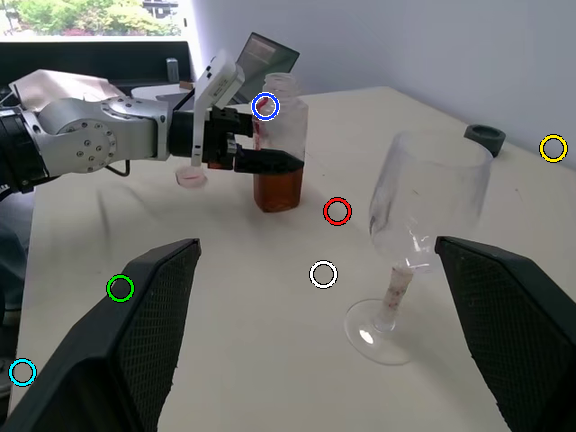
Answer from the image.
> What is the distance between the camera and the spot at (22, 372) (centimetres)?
26.5
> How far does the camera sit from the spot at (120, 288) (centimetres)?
6.9
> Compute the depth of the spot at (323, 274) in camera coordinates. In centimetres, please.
35.3
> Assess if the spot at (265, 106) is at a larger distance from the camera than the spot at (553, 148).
No.
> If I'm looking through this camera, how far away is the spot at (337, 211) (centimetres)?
43.8
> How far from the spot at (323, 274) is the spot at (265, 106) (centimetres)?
17.9
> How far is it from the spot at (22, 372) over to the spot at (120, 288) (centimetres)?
27.6
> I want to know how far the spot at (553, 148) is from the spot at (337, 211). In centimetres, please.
41.5
